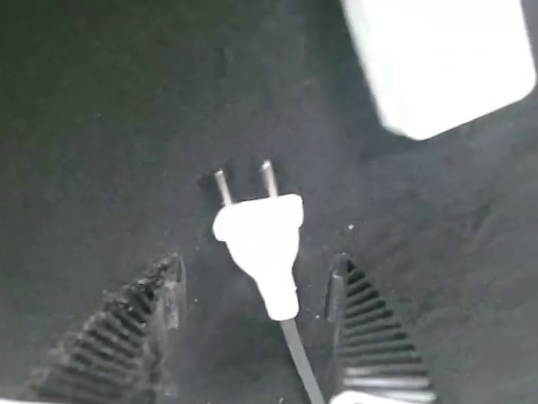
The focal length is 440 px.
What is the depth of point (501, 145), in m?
0.127
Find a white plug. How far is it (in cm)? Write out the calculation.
Position in the image: (259, 229)
Edges: (216, 238), (299, 242)
Apparent span = sqrt((299 - 216)**2 + (242 - 238)**2) = 83 px
True span ~ 2.5 cm
Distance = focal length * true span / apparent span = 440 * 2.5 / 83 = 13.3 cm
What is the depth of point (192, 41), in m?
0.112
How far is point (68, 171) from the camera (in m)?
0.122
